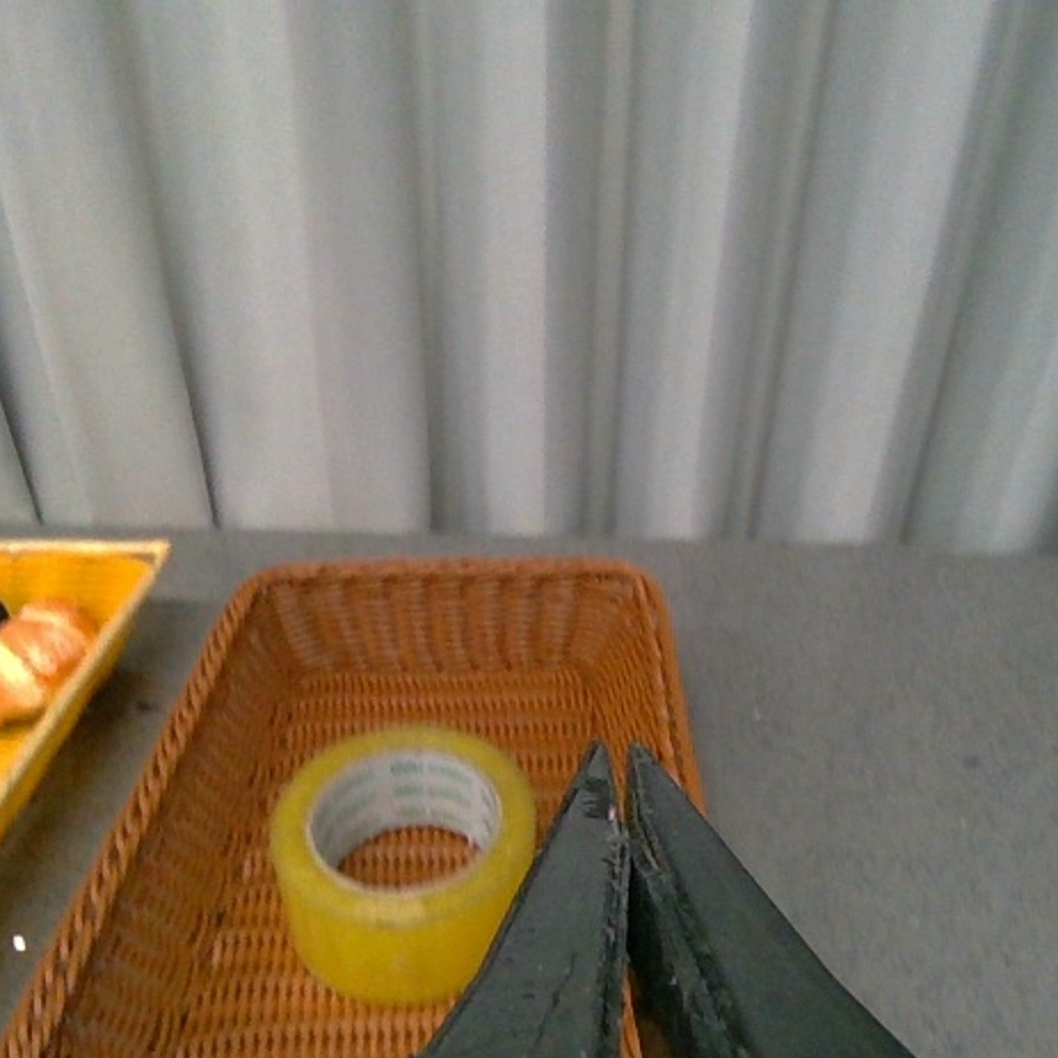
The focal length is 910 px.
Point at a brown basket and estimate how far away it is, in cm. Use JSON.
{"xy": [174, 988], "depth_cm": 36.2}
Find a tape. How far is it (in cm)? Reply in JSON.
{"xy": [396, 947], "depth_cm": 34.0}
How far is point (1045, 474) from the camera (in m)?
0.665
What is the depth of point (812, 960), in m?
0.068
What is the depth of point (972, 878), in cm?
43.0
